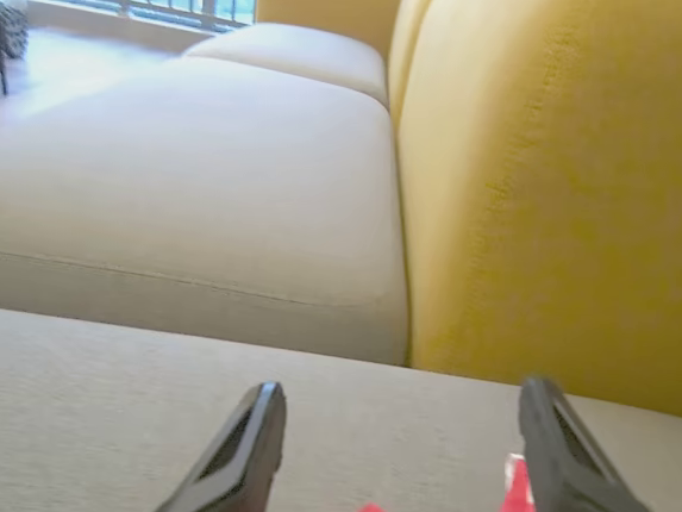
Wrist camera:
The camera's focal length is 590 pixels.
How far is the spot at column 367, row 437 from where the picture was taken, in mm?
336 mm
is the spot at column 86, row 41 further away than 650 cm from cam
no
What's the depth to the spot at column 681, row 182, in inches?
17.5 in
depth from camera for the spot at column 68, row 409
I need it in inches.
12.6 in
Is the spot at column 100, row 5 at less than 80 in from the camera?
no
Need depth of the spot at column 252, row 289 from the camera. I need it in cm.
59.0 cm
